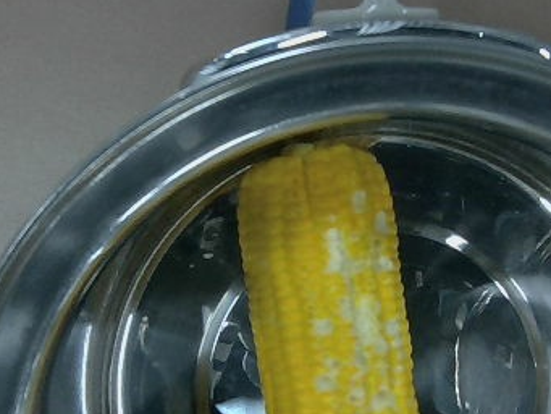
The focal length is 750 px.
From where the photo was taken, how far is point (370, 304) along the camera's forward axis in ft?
0.759

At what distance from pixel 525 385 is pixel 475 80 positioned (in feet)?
0.483

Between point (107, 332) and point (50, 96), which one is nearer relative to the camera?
point (107, 332)

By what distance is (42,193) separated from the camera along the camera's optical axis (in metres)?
0.325

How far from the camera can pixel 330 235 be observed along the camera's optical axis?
0.227 meters

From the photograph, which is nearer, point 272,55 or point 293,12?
point 272,55

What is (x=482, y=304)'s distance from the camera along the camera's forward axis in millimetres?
282

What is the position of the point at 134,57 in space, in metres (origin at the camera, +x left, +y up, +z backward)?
(0.058, 0.062, -0.318)

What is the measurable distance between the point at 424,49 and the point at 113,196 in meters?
0.087

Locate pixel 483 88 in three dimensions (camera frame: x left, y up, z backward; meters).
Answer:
(-0.053, 0.030, -0.188)

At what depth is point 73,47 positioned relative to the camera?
0.319 meters

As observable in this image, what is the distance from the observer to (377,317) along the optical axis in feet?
0.761

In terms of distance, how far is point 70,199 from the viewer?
0.190m

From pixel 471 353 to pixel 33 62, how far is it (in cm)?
21.5

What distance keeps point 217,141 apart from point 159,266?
75mm

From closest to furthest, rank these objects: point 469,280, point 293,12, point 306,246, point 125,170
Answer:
point 125,170 < point 306,246 < point 469,280 < point 293,12

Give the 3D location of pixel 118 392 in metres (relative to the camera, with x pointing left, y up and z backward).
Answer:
(0.053, -0.063, -0.260)

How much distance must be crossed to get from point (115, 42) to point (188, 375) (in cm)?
14.1

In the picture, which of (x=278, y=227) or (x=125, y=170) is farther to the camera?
(x=278, y=227)

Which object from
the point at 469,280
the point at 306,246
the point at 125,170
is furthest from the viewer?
the point at 469,280

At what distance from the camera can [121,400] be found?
0.859 feet

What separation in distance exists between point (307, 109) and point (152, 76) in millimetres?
142

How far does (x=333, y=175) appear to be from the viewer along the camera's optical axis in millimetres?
225
